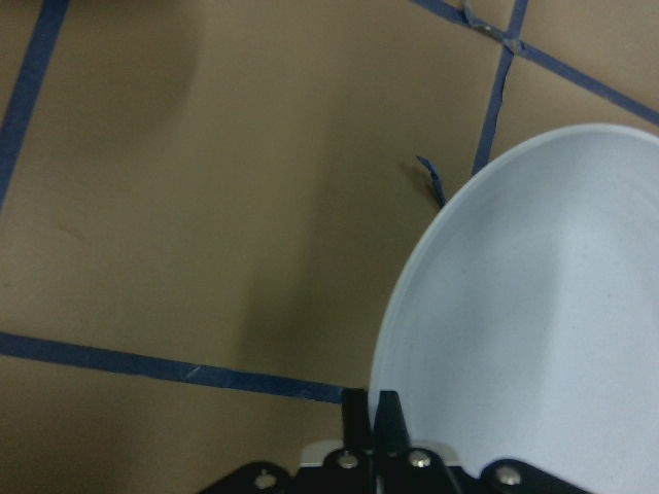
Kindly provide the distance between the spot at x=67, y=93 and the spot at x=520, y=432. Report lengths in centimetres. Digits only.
25.0
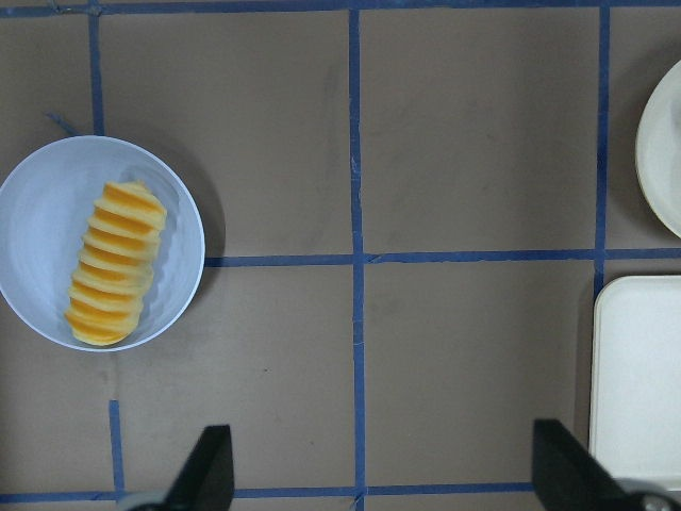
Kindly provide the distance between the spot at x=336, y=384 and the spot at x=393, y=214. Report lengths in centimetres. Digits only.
17.9
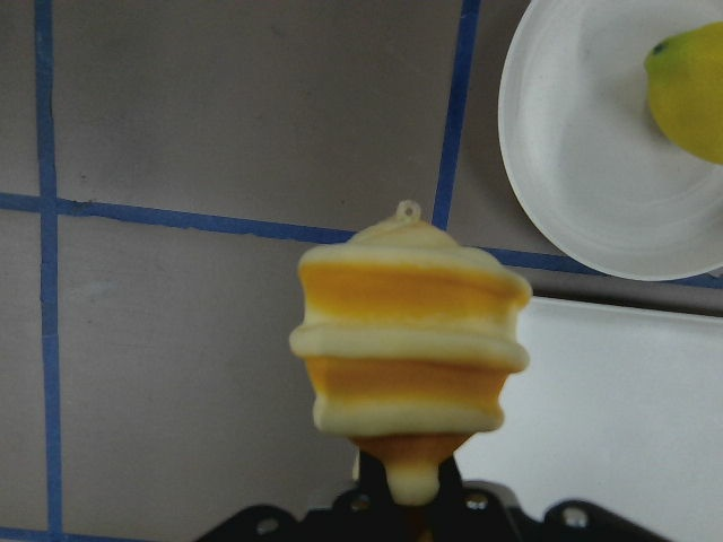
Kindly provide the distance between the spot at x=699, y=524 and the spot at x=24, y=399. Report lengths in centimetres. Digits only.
48.4
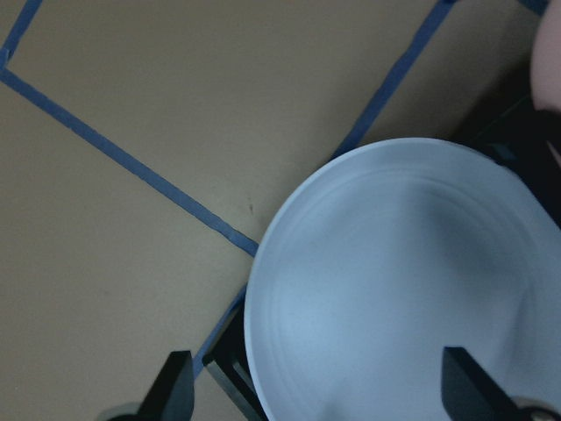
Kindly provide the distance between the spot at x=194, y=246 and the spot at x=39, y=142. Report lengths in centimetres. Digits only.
12.6
